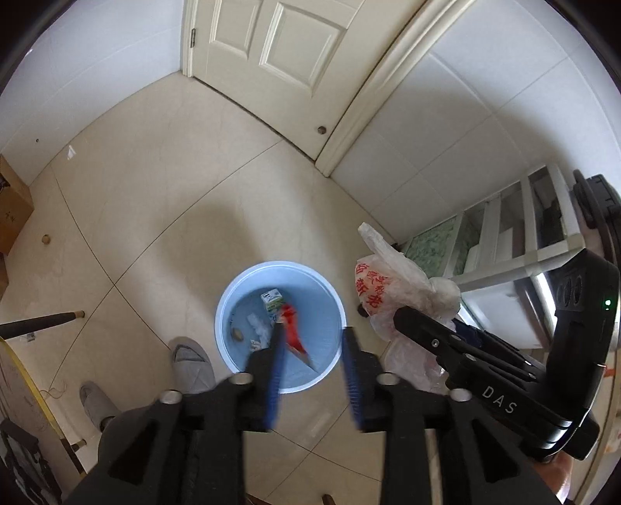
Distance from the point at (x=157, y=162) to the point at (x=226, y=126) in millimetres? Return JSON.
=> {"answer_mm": 300}
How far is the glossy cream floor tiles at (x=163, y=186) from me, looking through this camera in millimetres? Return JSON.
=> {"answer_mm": 680}
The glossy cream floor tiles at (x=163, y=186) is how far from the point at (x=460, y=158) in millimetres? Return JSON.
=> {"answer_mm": 905}
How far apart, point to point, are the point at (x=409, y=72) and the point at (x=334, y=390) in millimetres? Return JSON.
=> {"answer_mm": 946}
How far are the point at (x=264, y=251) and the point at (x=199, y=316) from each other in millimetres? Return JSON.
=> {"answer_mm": 280}
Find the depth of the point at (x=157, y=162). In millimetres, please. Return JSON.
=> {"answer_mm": 685}
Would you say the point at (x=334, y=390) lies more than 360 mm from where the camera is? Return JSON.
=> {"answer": true}
